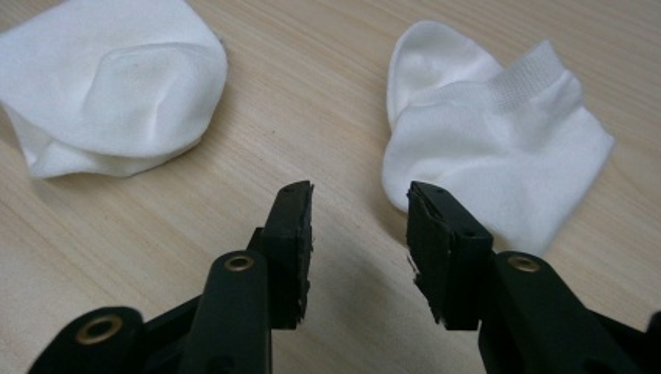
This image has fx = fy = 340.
Query: Which one is farther, camera-wise: the spot at pixel (159,320) or the spot at pixel (270,144)? Reply in plain English.
Result: Given the spot at pixel (159,320) and the spot at pixel (270,144), the farther one from the lens is the spot at pixel (270,144).
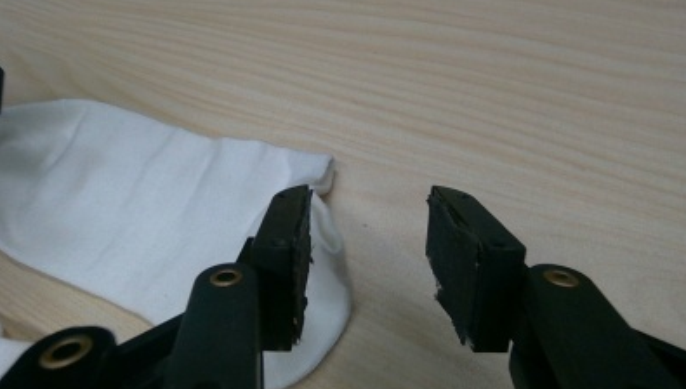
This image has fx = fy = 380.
Query: Which one is farther, camera-wise: the spot at pixel (26,172) or the spot at pixel (73,59)? Reply in plain English.
Result: Given the spot at pixel (26,172) and the spot at pixel (73,59), the farther one from the lens is the spot at pixel (73,59).
